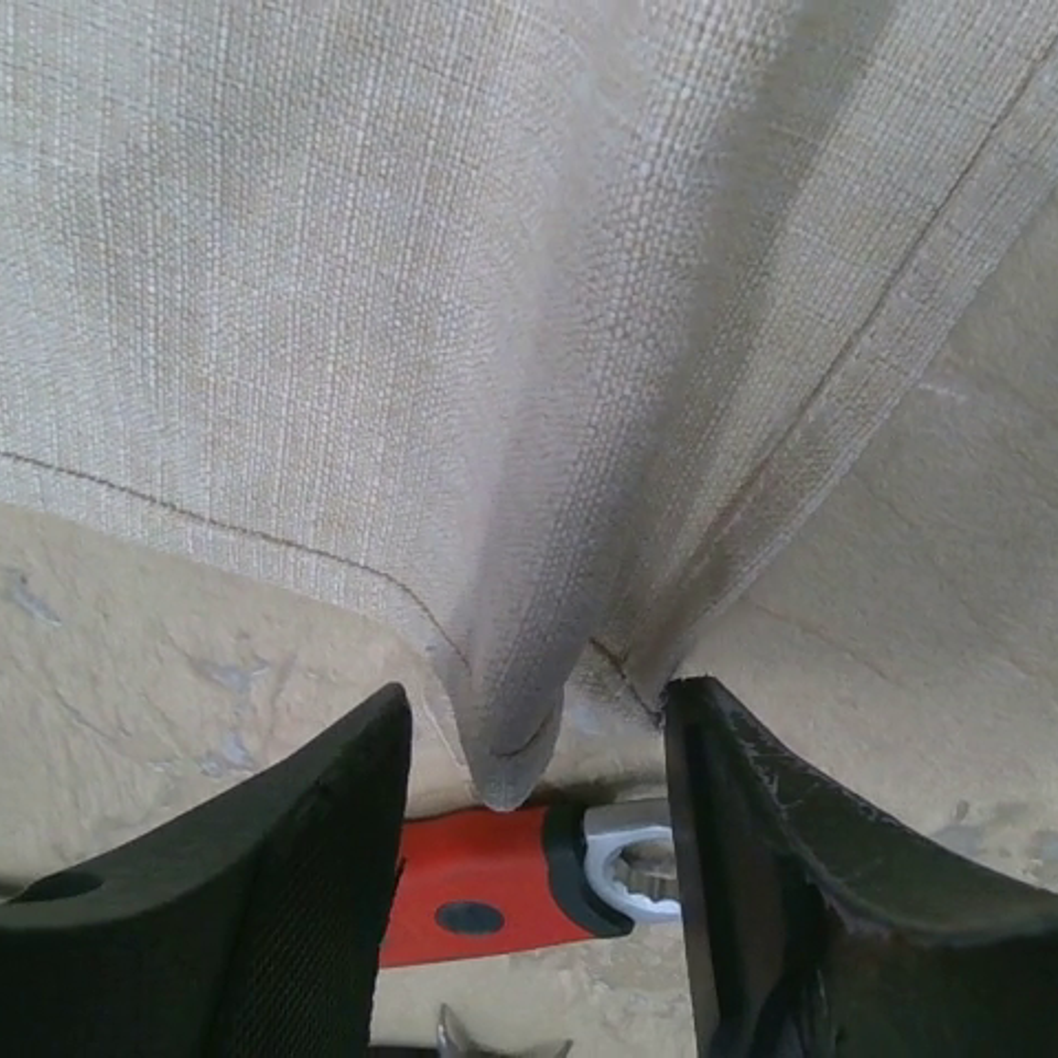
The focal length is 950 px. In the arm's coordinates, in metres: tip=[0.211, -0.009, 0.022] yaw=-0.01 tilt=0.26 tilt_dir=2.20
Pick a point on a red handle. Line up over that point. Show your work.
Red handle: at (494, 893)
Where the gripper would land: (555, 689)
Offset right in the picture ≈ -0.012 m
Offset up in the picture ≈ -0.054 m
Picture right, in the arm's axes = (cos(yaw), sin(yaw)) = (cos(-0.01), sin(-0.01)) = (1.000, -0.010)
Picture up, in the arm's axes = (-sin(yaw), cos(yaw)) = (0.010, 1.000)
Move = offset right × picture right + offset up × picture up = -0.012 × (1.000, -0.010) + (-0.054) × (0.010, 1.000) = (-0.013, -0.054) m
New position = tip + move = (0.211, -0.009) + (-0.013, -0.054) = (0.198, -0.063) m
Length of the move = √((-0.013)² + (-0.054)²) = 0.056 m
Lined up before the move (within 0.02 m)? 0.056 ≥ 0.02, so no
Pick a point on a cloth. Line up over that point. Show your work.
Cloth: at (422, 303)
Where the gripper would land: (555, 689)
Offset right in the picture ≈ -0.020 m
Offset up in the picture ≈ 0.059 m
Picture right, in the arm's axes = (cos(yaw), sin(yaw)) = (cos(-0.01), sin(-0.01)) = (1.000, -0.010)
Picture up, in the arm's axes = (-sin(yaw), cos(yaw)) = (0.010, 1.000)
Move = offset right × picture right + offset up × picture up = -0.020 × (1.000, -0.010) + 0.059 × (0.010, 1.000) = (-0.019, 0.059) m
New position = tip + move = (0.211, -0.009) + (-0.019, 0.059) = (0.192, 0.050) m
Length of the move = √((-0.019)² + 0.059²) = 0.062 m
Lined up before the move (within 0.02 m)? 0.062 ≥ 0.02, so no
